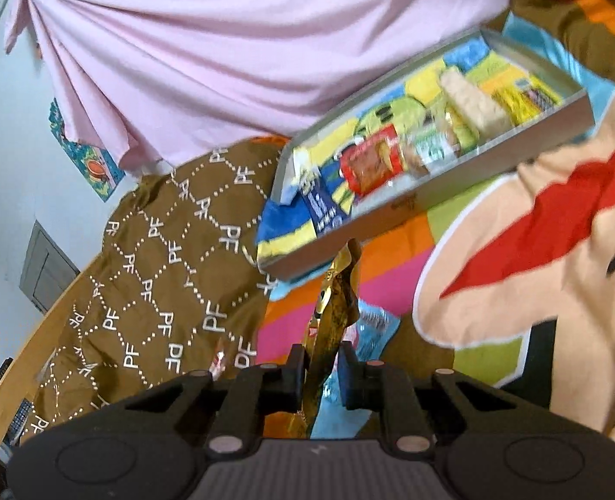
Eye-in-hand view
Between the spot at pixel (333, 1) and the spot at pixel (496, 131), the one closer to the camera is the spot at pixel (496, 131).
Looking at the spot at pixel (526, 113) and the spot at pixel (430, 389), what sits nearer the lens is the spot at pixel (430, 389).
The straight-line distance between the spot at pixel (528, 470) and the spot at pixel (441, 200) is 22.7 cm.
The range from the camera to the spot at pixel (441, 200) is 23.8 cm.
